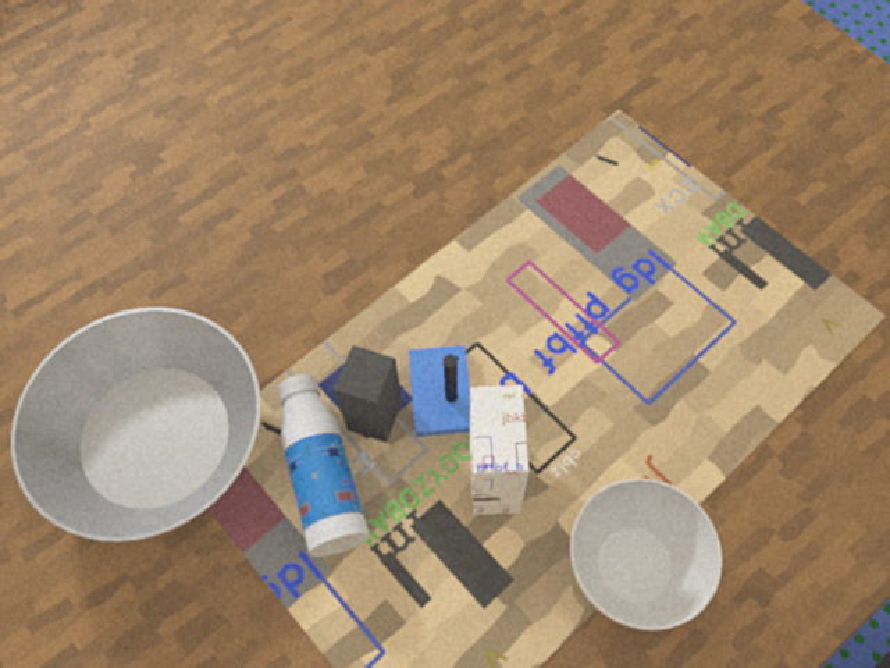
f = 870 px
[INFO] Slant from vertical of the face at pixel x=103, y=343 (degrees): 36
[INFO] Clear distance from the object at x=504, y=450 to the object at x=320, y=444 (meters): 0.076
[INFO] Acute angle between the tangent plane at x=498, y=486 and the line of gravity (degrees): 0
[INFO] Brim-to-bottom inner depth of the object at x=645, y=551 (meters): 0.042
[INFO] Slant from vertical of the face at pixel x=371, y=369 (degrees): 90
